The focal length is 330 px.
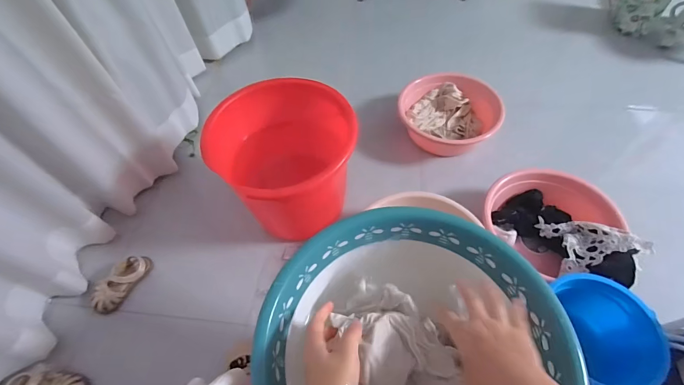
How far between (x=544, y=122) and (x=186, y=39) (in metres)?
1.635

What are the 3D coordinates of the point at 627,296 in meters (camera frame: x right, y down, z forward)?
(0.532, 0.194, 0.624)

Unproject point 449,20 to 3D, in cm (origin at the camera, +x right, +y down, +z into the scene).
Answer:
(56.6, -90.5, 176.0)

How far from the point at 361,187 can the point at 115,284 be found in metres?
0.653

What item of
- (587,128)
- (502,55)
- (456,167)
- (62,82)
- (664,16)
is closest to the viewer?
(62,82)

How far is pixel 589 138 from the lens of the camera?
149.0cm

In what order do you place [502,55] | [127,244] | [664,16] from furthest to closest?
[502,55]
[664,16]
[127,244]

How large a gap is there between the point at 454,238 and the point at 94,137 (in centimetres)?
87.8

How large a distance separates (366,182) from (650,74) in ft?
4.184

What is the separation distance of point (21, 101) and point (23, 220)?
0.272m

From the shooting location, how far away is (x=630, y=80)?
1354mm

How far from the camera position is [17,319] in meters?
0.739

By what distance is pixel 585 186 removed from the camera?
76.6 centimetres

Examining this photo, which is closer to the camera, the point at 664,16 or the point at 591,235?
the point at 591,235

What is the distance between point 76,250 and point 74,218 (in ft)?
0.268

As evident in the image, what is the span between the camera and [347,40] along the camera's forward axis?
6.061ft

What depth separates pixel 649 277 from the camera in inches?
43.38

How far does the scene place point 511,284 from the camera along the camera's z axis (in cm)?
45.6

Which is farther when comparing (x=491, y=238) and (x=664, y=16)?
(x=664, y=16)

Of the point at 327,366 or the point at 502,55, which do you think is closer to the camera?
the point at 327,366

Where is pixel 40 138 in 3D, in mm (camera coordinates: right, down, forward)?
(-689, -123, 766)

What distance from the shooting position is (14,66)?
67.1 cm

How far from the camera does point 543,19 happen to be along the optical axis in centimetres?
157.0
